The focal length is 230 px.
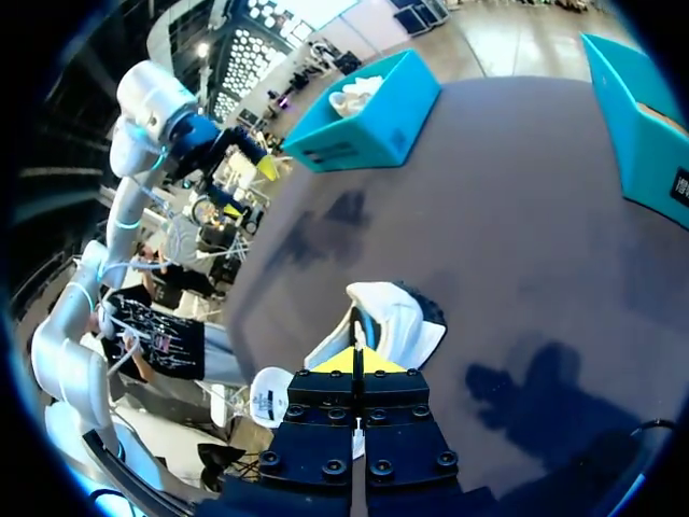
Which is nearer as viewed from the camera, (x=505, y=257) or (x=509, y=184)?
(x=505, y=257)

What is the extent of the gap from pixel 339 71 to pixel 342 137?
6.55 m

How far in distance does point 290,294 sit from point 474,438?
0.46 meters

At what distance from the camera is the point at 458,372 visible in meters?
0.23

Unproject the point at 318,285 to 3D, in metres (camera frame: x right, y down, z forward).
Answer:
(-0.083, 0.042, 0.448)

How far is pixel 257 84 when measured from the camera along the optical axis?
4.41 m

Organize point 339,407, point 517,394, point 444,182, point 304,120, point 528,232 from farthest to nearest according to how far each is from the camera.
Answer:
point 304,120 > point 444,182 > point 528,232 > point 517,394 > point 339,407

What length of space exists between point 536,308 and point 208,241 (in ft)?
9.06

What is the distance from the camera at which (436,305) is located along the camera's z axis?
0.28 metres

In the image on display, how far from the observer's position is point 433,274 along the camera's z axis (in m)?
0.30

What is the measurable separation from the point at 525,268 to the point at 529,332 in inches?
2.93

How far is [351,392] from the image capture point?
0.07m

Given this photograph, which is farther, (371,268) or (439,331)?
(371,268)

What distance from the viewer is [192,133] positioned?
0.20m

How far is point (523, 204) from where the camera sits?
236 mm

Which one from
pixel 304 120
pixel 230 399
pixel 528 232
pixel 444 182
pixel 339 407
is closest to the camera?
pixel 339 407

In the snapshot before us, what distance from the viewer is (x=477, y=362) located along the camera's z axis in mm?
216

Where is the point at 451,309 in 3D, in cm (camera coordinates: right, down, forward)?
(11.5, 5.6, 26.2)

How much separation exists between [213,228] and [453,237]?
8.685 feet

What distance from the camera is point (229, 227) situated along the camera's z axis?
2.38m

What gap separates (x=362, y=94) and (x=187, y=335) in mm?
1255

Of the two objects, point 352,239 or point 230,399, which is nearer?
point 352,239

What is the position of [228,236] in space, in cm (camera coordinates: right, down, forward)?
(-153.7, -33.6, 234.4)
